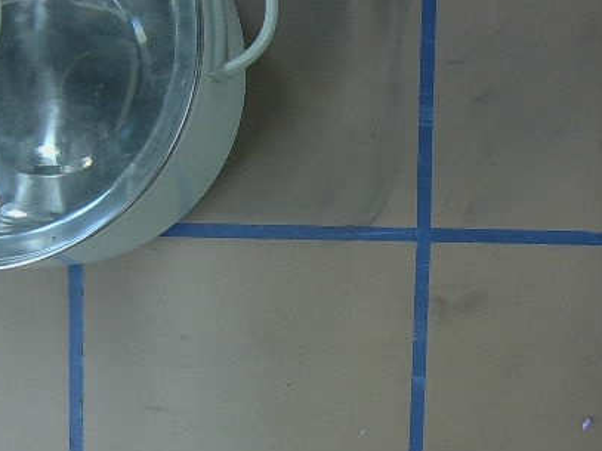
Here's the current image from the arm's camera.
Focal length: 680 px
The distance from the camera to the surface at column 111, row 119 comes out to 435 mm.
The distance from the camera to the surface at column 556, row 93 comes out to 464 mm.
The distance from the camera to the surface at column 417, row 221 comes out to 476 mm.
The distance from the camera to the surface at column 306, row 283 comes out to 484 mm.
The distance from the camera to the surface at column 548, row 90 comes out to 464 mm.
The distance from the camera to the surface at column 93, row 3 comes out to 424 mm.
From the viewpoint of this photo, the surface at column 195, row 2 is 356 mm away.
